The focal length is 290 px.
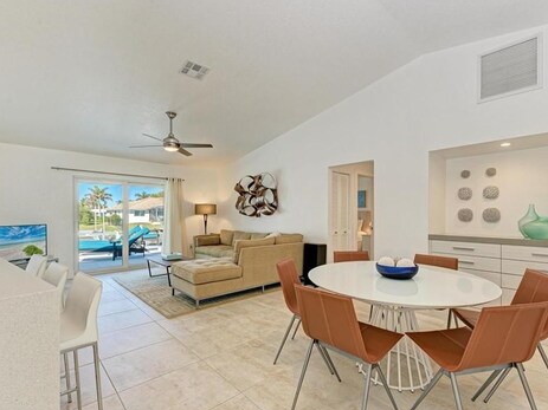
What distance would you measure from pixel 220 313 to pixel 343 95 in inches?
141

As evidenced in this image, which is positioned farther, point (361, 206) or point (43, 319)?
point (361, 206)

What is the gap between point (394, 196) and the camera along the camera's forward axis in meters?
3.78

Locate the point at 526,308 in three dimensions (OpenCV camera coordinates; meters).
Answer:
(1.20, 0.49, 1.23)

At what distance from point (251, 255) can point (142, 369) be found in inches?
83.5

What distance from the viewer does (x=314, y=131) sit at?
508cm

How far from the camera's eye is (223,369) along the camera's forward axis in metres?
2.30

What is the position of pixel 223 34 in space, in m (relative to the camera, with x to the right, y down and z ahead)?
(-0.49, -1.70, 3.00)

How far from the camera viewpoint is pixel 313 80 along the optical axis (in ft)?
13.1

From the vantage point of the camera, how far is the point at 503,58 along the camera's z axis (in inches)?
112

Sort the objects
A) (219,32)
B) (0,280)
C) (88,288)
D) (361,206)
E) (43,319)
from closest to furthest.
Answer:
(43,319), (0,280), (88,288), (219,32), (361,206)

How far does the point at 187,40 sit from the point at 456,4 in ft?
8.44

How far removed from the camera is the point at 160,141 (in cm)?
553

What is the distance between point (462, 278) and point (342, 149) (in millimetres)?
2950

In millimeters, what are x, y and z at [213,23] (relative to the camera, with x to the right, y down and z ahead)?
(-547, -1719, 2842)

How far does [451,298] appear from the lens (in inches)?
61.2

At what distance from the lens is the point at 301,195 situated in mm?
5358

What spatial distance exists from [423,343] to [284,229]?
4.16m

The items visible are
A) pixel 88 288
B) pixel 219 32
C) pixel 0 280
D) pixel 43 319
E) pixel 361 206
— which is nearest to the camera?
pixel 43 319

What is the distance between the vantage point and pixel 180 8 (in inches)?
105

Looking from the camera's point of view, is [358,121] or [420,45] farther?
[358,121]

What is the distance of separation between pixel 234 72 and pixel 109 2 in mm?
1396
